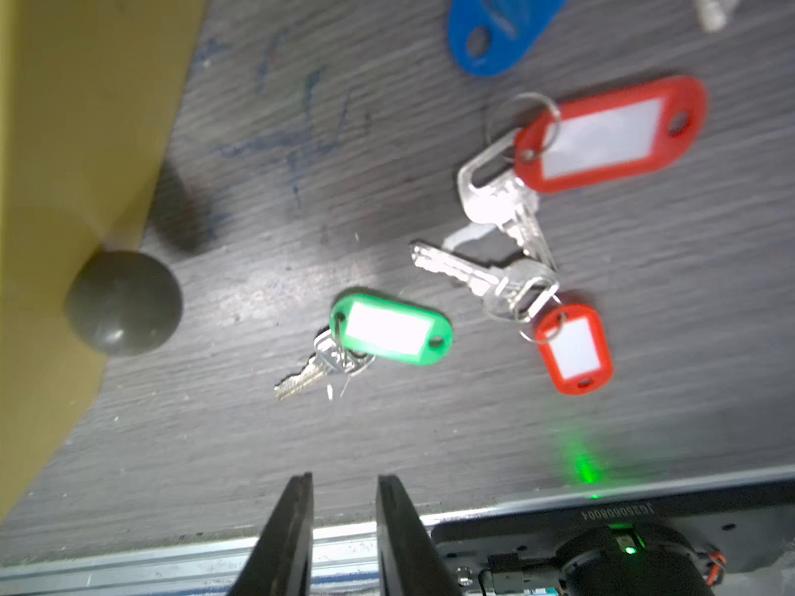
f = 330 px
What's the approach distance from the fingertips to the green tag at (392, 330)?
48mm.
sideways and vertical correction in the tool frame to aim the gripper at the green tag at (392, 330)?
Right by 15mm and up by 21mm.
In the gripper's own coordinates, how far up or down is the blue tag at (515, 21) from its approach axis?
Up by 108mm.
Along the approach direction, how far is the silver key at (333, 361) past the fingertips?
52mm.
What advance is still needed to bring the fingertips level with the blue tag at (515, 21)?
37mm.
